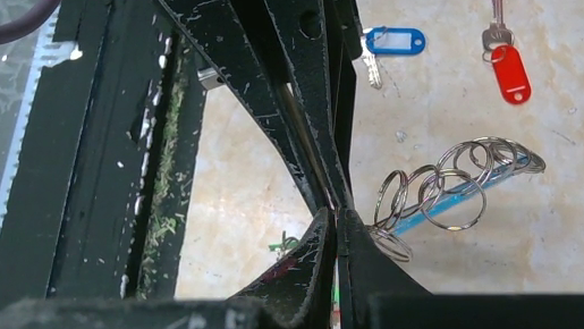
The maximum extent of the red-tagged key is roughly 2 inches.
